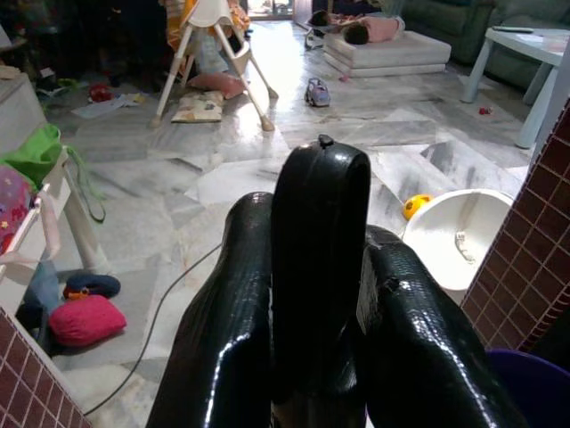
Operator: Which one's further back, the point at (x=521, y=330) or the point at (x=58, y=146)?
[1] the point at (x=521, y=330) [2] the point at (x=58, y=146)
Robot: 2
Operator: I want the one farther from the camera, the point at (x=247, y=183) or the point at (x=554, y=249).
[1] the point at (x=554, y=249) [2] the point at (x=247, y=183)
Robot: 2
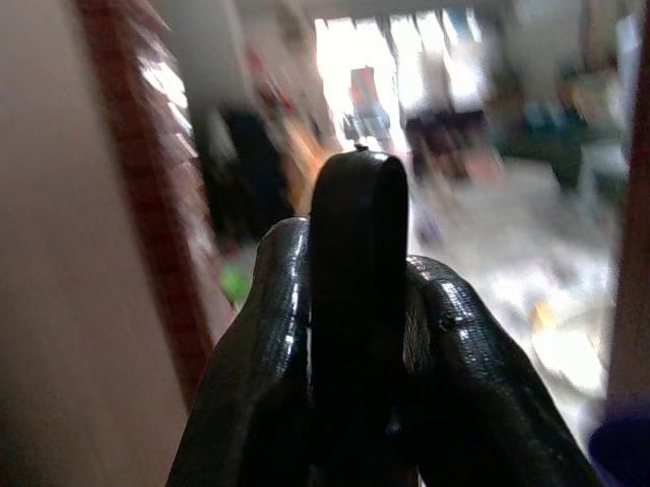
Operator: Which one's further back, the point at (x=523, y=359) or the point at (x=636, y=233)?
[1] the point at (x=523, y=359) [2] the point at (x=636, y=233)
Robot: 2
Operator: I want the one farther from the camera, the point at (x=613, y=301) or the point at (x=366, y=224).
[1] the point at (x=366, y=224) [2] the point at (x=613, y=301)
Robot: 2
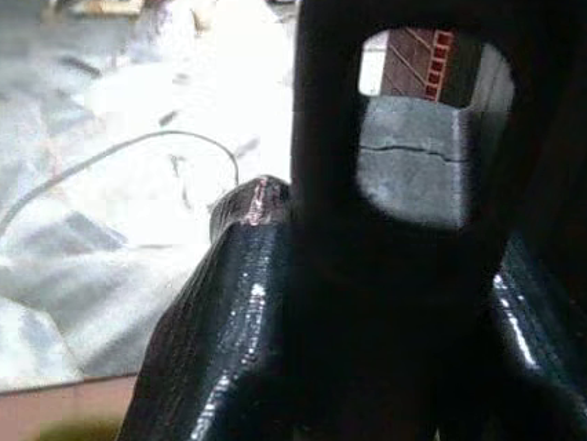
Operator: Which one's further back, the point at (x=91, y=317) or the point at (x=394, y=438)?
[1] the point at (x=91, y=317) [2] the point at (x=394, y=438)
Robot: 1
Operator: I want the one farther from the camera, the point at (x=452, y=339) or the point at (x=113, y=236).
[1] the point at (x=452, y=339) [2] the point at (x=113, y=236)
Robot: 2
